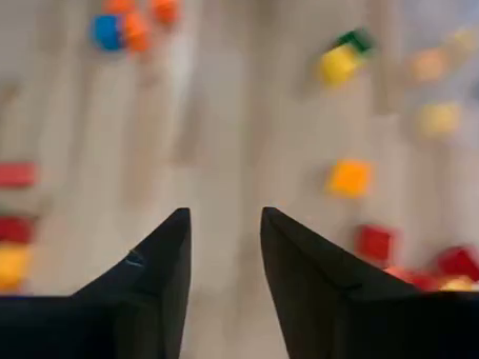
State the up/down offset of the red studded block at [458, 263] from the gripper's pointing line in the gripper frame.
down: 5.5 inches
Where does the plain yellow cube block at [6, 257] sit, left or right, with respect to the gripper?
left
Looking at the wrist camera feed, what's the up/down separation between the plain yellow cube block at [6, 257] and the gripper's pointing line?
down: 5.6 inches
How far do the fingertips need to slide left or right to match up with the red studded block at [458, 263]?
right: 9.1 inches
If the gripper moves 4 inches in the direction it points, is it still short of the red studded block at [458, 263], or not? Yes or no?
yes
